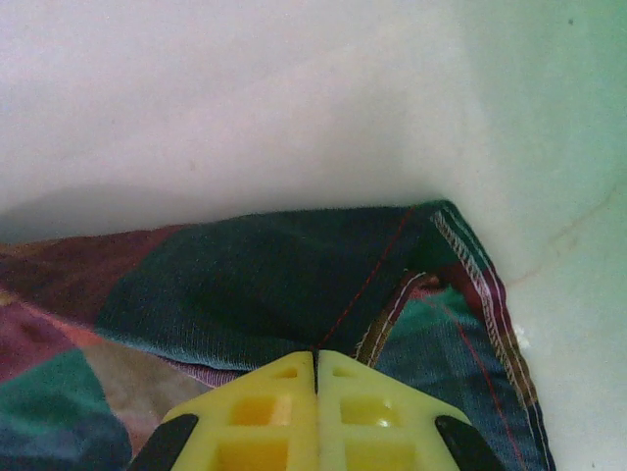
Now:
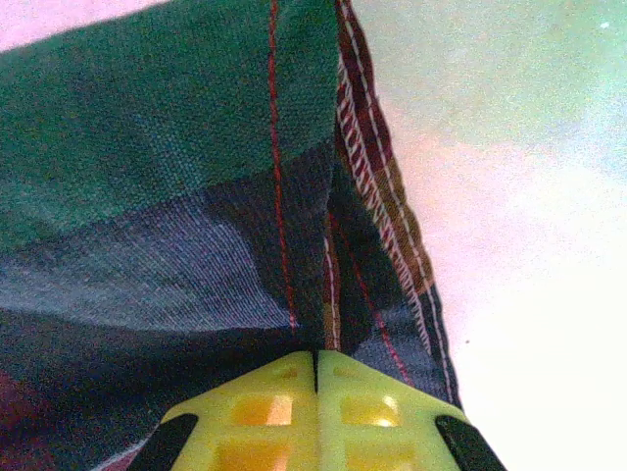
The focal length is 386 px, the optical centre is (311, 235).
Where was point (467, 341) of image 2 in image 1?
[593, 466]
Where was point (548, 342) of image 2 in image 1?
out of view
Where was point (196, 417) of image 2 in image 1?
on the gripper
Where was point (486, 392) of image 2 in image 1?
out of view
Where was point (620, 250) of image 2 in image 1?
out of view
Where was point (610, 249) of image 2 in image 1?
out of view
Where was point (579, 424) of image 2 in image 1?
out of view
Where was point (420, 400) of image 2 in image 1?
on the gripper
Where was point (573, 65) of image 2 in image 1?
out of view
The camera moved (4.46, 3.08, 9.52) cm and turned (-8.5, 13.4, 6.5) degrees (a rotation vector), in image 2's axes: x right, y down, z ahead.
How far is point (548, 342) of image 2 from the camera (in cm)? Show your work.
Same point in image 1: out of view, so can't triangulate
Depth by eye ≈ 11.6 cm
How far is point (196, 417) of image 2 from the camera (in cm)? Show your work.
Same point in image 1: it moves with the camera, so can't triangulate
Depth by eye ≈ 6.3 cm
